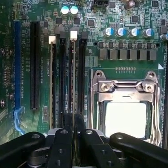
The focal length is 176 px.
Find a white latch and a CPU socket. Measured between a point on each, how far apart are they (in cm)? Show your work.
White latch: at (73, 35), depth ≈ 16.5 cm
CPU socket: at (125, 110), depth ≈ 18.2 cm
Gap in the image plane ≈ 9.3 cm
Depth gap = 18.2 − 16.5 = 1.7 cm
Total distance = √(gap in the image plane² + depth gap²) = √(9.3² + 1.7²) = 9.5 cm
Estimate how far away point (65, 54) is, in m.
0.18
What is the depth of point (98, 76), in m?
0.18
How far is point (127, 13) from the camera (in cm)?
18.3
